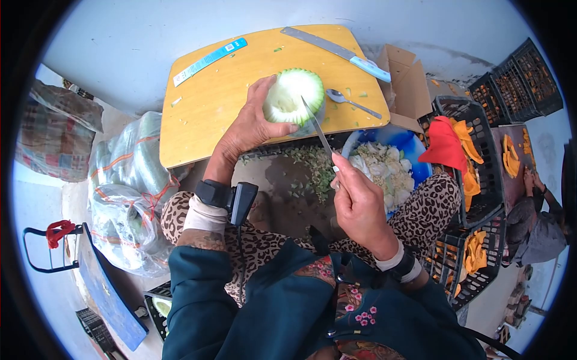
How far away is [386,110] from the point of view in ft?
1.28

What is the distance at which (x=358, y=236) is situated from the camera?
0.761ft

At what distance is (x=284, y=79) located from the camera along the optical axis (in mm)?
292

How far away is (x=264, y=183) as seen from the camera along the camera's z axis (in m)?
0.68

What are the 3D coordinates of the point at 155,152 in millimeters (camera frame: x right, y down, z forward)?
(-451, -106, 466)

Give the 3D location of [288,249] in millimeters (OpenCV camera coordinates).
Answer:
(-14, 134, 374)

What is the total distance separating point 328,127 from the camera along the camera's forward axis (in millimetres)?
388

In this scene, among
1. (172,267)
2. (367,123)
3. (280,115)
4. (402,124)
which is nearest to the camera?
(172,267)

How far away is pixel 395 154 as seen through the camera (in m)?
0.63

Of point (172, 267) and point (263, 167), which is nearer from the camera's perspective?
point (172, 267)

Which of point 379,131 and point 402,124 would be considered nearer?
point 402,124

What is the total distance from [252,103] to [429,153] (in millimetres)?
596

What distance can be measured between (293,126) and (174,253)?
0.26 m

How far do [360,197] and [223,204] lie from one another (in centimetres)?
19.8

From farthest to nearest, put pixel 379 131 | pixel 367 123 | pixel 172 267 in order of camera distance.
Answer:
pixel 379 131 → pixel 367 123 → pixel 172 267

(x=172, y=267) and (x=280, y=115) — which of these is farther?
(x=280, y=115)

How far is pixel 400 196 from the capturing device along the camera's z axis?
620 millimetres

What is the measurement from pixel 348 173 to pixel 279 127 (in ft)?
0.39

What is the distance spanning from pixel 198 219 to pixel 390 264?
0.30m

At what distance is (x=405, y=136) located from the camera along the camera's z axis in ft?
1.88

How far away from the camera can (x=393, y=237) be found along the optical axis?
0.25 meters

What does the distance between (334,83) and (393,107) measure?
462 millimetres

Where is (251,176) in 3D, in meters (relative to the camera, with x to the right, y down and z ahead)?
(-0.162, -0.033, 0.679)
